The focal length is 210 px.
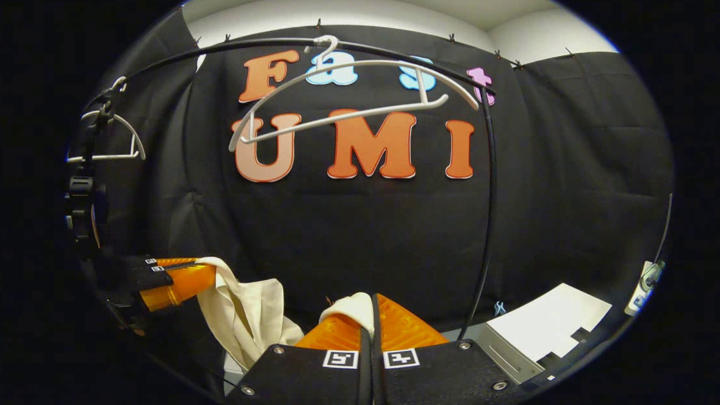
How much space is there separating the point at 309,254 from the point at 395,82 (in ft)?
3.108

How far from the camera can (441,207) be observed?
84.5 cm

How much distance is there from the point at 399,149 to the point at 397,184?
0.160m

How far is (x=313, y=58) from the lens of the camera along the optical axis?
717 mm

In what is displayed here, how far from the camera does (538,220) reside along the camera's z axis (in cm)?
93.5

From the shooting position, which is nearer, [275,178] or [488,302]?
[275,178]

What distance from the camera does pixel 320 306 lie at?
2.961 feet

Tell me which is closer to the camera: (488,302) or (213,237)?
(213,237)

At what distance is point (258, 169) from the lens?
760 millimetres

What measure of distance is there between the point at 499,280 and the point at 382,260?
797 millimetres

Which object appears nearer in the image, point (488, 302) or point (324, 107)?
point (324, 107)

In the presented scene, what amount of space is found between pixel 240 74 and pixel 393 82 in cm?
72.5

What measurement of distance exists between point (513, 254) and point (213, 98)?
1.845 meters

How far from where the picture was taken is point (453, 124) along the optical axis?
32.14 inches

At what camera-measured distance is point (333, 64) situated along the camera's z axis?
2.415ft

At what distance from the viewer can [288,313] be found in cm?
91.7

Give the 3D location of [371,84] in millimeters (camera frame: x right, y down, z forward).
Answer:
(49, -588, 773)

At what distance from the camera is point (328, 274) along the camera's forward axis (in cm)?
86.4

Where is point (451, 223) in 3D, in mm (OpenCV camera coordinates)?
(411, 109, 855)

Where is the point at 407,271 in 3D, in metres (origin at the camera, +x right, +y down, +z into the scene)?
(0.214, 0.356, 0.874)

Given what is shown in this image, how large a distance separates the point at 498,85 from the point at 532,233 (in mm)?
1059
